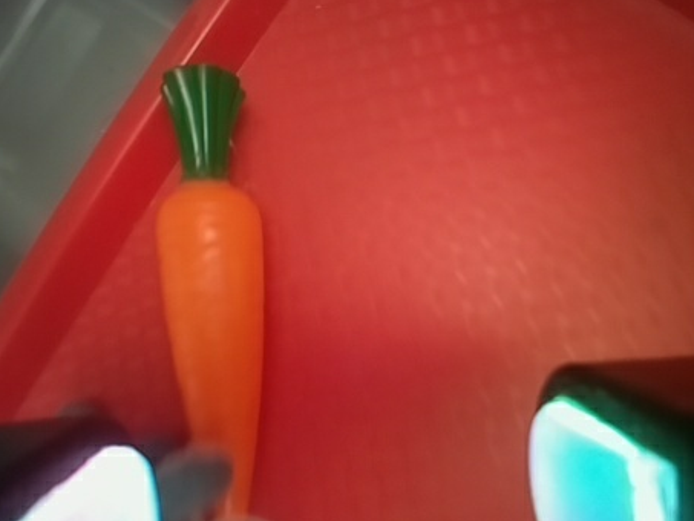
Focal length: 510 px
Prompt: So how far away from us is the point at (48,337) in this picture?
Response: 6 inches

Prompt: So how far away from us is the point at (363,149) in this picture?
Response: 6 inches

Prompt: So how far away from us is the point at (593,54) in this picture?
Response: 5 inches

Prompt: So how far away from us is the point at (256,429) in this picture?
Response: 5 inches

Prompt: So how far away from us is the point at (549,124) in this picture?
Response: 5 inches

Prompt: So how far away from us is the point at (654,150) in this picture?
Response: 5 inches

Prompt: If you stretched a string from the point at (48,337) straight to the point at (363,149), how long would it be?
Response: 4 inches

